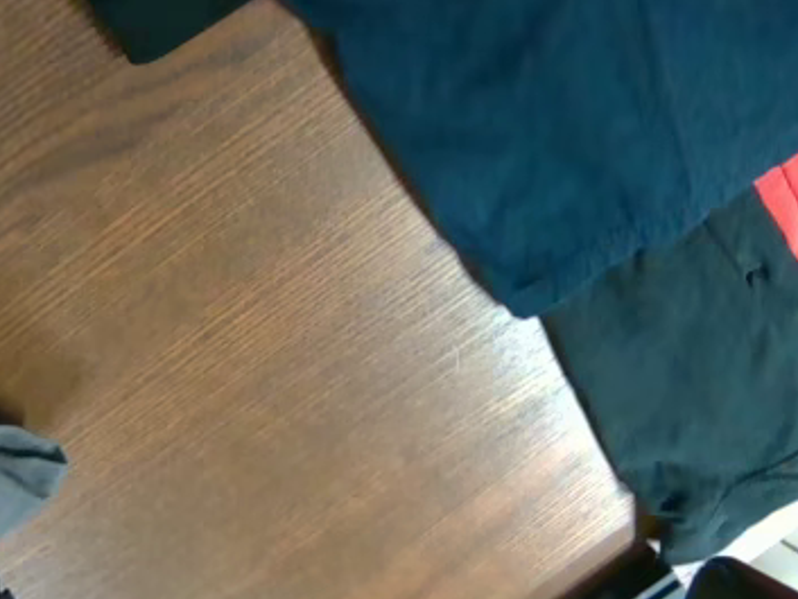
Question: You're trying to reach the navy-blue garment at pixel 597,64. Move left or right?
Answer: right

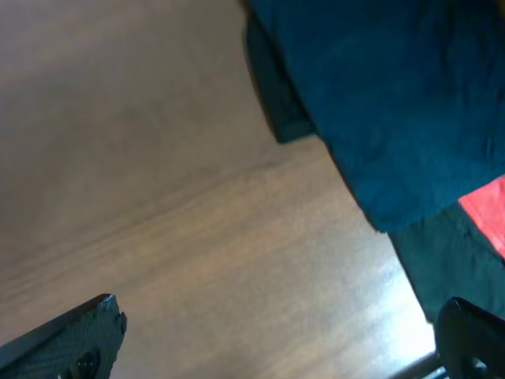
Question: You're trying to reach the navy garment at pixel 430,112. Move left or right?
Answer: right

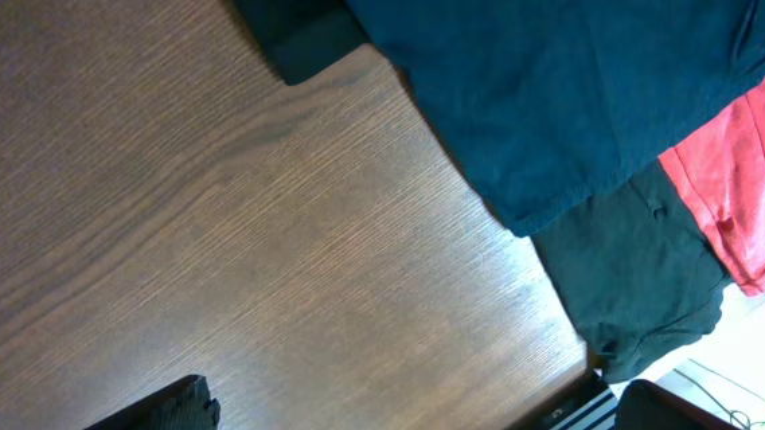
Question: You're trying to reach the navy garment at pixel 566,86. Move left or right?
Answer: right

